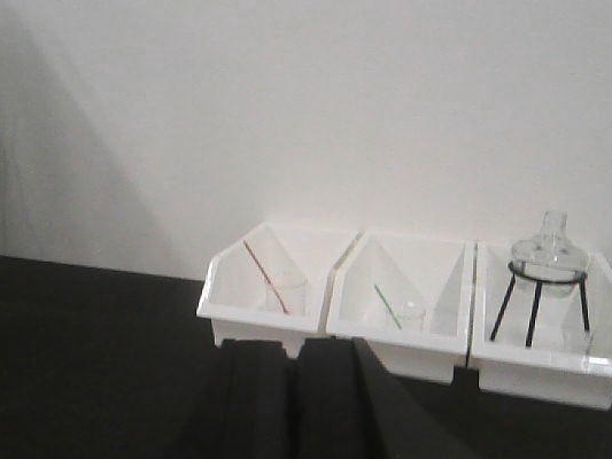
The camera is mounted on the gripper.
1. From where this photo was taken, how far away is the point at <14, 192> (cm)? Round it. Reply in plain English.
Estimated at 98 cm.
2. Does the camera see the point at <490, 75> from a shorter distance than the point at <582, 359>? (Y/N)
N
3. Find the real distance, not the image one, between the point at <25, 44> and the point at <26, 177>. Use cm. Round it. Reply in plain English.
That's roughly 22 cm.
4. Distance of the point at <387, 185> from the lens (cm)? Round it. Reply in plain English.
Approximately 80 cm.
